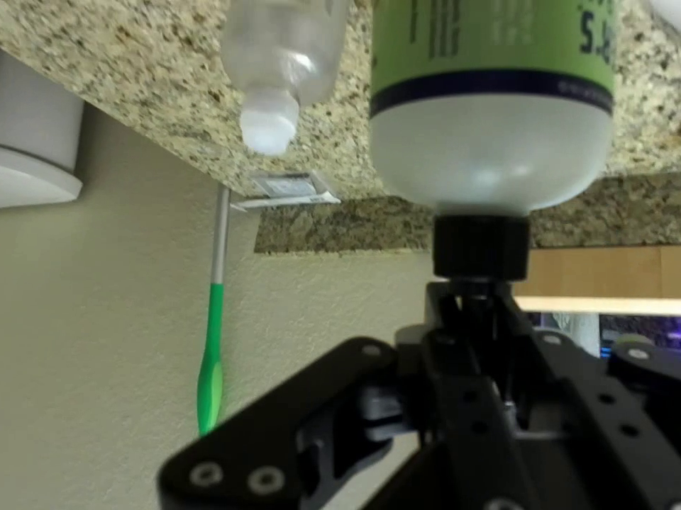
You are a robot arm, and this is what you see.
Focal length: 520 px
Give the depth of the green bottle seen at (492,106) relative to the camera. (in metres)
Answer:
0.118
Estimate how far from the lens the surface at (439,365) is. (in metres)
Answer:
0.112
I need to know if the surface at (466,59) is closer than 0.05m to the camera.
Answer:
no
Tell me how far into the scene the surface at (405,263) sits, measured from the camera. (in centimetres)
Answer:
66.6
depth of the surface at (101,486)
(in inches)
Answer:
33.2
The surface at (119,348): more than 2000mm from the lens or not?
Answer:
no
